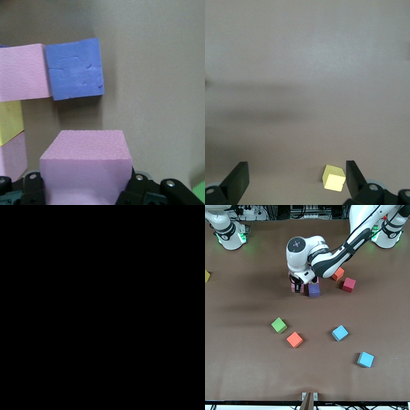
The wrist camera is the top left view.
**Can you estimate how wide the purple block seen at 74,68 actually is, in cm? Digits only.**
6.0

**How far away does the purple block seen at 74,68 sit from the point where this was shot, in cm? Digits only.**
18.3

